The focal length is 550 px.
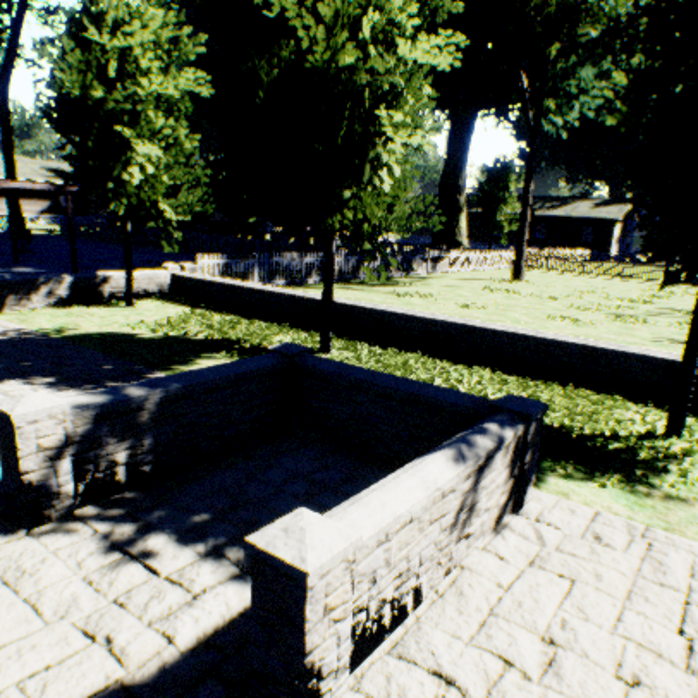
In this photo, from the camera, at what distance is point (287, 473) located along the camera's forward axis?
600cm

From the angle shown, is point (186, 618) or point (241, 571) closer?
point (186, 618)

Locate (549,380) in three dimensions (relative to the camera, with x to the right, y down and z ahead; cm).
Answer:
(379, 62, 1009)

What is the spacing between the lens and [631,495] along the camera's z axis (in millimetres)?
5786

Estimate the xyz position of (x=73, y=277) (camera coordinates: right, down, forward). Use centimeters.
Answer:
(-722, -184, 1510)

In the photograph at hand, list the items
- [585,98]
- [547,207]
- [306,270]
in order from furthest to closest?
[547,207] → [585,98] → [306,270]

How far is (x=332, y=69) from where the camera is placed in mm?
8949

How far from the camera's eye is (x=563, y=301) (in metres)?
22.3

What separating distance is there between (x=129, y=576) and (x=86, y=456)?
1.36 metres

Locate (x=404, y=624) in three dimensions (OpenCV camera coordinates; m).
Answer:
(0.41, 1.95, 3.76)

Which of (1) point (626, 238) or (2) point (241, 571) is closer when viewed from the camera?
(2) point (241, 571)

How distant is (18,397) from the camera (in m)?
4.71

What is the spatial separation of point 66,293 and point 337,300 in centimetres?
736

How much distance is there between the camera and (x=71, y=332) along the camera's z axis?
479 inches

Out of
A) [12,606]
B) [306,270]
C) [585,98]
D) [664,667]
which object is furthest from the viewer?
[585,98]

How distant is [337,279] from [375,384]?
18.3 meters

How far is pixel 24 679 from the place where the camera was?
3.25m

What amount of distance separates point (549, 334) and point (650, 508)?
209 inches

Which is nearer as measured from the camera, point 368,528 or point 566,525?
point 368,528

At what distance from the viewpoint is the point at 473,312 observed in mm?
18197

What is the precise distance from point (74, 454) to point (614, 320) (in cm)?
1733

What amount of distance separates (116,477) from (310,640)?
3281 mm

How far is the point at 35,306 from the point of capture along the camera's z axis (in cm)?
1451
